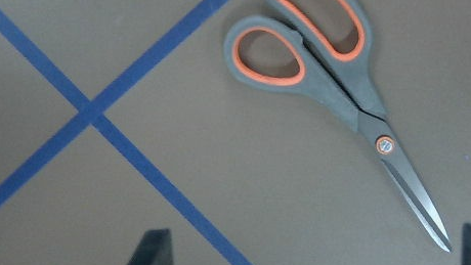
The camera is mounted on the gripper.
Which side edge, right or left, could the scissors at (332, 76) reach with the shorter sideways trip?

Right.

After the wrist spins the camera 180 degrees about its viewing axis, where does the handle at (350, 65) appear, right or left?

Left.

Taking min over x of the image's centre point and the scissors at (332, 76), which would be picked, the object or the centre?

The centre.

